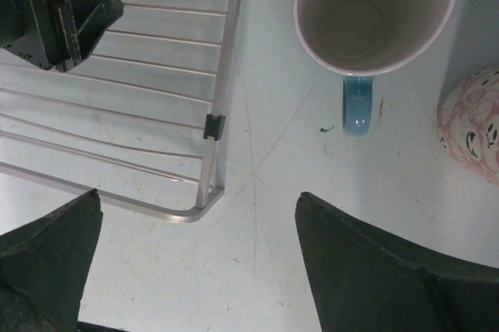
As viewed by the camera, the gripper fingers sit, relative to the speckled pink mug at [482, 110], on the left.
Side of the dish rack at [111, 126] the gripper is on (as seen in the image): right
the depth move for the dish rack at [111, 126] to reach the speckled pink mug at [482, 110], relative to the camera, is closer
